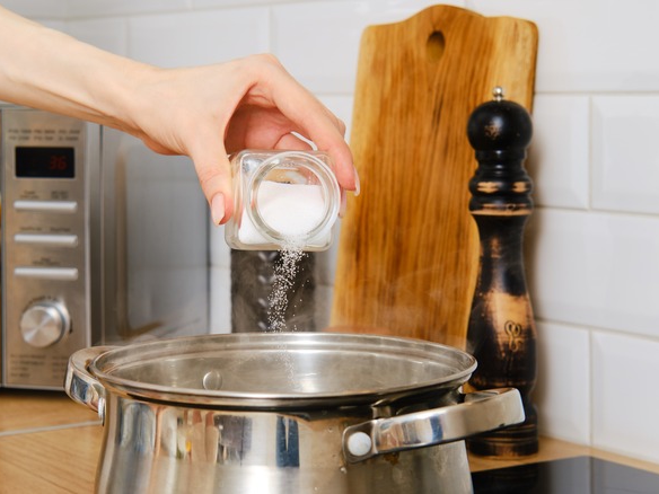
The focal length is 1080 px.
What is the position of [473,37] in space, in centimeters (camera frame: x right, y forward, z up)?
(14, 107, 21)

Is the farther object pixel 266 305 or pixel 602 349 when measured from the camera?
pixel 266 305

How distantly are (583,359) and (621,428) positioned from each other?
0.07m

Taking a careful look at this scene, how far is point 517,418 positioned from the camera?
2.10 feet

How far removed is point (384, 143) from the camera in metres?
1.15

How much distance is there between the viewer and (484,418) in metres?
0.61

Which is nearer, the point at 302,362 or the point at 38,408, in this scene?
the point at 302,362

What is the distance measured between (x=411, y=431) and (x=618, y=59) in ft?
1.71

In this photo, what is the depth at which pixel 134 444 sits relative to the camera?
0.62 m

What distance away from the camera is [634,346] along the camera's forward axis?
3.24 feet

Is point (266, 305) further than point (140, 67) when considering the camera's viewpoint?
Yes

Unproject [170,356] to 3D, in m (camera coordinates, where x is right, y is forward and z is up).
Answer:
(-0.11, 0.75, -0.08)

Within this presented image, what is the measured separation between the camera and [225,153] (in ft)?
2.48

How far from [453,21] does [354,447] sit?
2.03ft

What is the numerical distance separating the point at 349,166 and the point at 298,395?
276 mm

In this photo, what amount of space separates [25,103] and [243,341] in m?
0.31

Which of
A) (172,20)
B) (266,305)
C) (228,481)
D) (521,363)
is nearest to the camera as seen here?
(228,481)

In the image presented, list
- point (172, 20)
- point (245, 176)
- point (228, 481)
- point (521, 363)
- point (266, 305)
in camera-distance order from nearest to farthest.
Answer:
point (228, 481), point (245, 176), point (521, 363), point (266, 305), point (172, 20)

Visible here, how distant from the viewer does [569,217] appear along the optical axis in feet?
3.39

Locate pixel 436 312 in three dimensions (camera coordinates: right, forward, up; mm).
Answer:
(105, 1074, -65)

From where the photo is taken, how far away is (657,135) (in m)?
0.96

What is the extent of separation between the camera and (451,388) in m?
0.62

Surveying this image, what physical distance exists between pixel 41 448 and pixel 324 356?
0.40 meters
